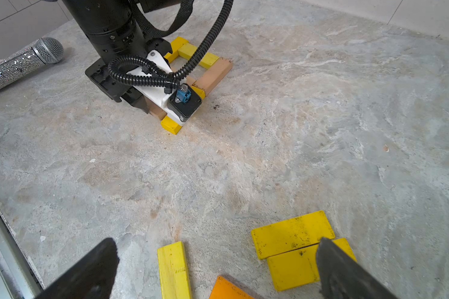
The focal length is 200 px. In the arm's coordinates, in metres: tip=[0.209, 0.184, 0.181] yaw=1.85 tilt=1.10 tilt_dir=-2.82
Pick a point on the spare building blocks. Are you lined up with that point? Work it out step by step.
Spare building blocks: at (293, 235)
Going straight down, the gripper lands at: (225, 273)
Error right in the image ≈ 0.080 m
Error up in the image ≈ 0.034 m
Image right, in the arm's axes = (cos(yaw), sin(yaw)) = (cos(1.85), sin(1.85)) = (-0.276, 0.961)
Image up, in the arm's axes = (-sin(yaw), cos(yaw)) = (-0.961, -0.276)
Move = error right * image right + error up * image up = 0.080 * (-0.276, 0.961) + 0.034 * (-0.961, -0.276) = (-0.055, 0.067) m
Goal = tip + move = (0.209, 0.184) + (-0.055, 0.067) = (0.154, 0.251) m
Distance to move = sqrt((-0.055)^2 + 0.067^2) = 0.087 m
Lined up (within 0.02 m)? 0.087 >= 0.02, so no
